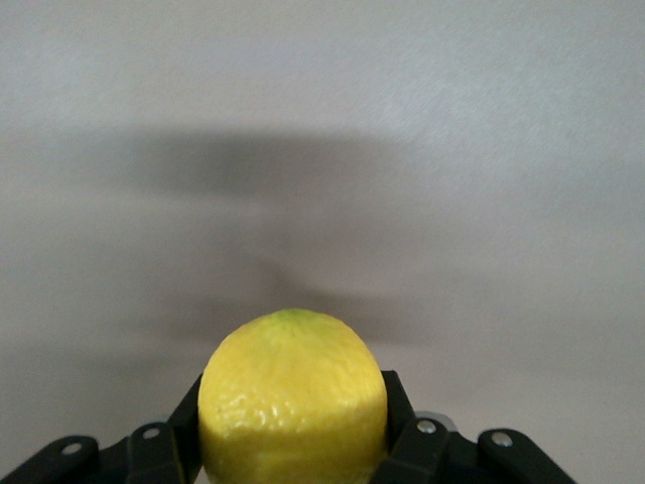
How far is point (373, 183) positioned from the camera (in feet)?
0.629

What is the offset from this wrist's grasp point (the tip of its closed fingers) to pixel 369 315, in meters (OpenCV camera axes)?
(0.035, -0.021, 0.047)

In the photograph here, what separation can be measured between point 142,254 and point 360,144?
131 millimetres

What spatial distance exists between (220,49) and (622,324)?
242 mm

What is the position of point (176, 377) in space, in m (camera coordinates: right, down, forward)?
(-0.088, 0.080, 0.231)

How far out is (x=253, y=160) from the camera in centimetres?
19.4

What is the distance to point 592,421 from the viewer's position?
216 mm

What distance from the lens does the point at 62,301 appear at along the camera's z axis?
22.4cm

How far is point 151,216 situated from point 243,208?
0.050m

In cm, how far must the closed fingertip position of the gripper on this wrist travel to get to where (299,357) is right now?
4.9

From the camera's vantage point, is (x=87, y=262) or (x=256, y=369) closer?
(x=256, y=369)

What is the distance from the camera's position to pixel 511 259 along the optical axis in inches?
7.72

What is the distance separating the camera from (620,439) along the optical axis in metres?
0.217

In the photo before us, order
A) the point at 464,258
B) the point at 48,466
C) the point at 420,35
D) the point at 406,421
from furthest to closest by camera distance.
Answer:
the point at 464,258
the point at 420,35
the point at 406,421
the point at 48,466

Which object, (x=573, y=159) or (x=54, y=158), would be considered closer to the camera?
(x=573, y=159)

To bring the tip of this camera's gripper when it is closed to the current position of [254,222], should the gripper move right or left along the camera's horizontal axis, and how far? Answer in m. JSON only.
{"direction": "left", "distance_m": 0.026}

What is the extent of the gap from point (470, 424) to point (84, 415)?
23.7 centimetres

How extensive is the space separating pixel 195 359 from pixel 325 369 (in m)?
0.135

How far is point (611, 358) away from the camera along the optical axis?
0.674 feet

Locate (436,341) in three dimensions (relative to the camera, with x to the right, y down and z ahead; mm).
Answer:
(61, 53, 211)

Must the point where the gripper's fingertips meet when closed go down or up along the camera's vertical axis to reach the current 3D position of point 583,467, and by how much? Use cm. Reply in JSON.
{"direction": "down", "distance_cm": 7.0}

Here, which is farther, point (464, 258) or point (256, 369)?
point (464, 258)

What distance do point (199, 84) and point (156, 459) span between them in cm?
15.9

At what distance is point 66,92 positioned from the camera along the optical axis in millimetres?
191

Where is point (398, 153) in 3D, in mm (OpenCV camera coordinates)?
(35, -43, 187)

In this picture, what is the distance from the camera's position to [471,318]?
0.206 meters

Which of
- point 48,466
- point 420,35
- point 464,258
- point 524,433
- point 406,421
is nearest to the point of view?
point 48,466
